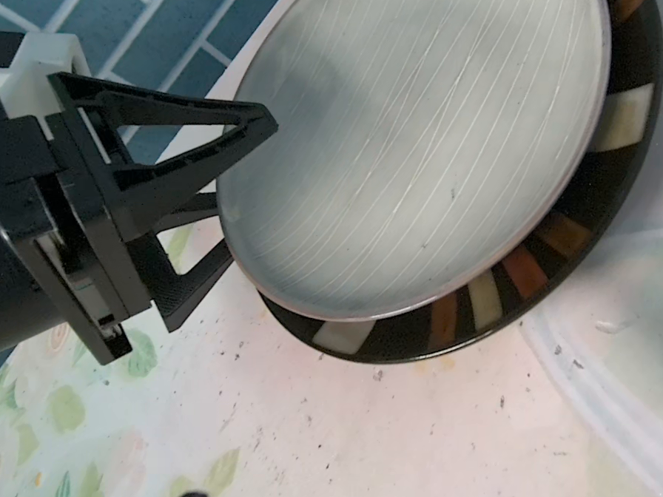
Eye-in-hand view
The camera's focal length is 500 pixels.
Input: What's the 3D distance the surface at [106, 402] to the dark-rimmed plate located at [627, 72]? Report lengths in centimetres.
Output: It comes to 35.9 centimetres.
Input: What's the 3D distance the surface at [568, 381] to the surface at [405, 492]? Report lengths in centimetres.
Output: It comes to 8.1 centimetres.
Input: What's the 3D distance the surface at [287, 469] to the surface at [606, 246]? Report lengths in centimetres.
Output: It comes to 17.7 centimetres.
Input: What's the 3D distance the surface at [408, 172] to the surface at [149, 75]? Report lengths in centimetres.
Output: It comes to 30.0 centimetres.
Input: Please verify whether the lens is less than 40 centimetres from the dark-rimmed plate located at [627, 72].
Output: Yes
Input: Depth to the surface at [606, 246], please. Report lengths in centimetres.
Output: I'd estimate 17.9 centimetres.
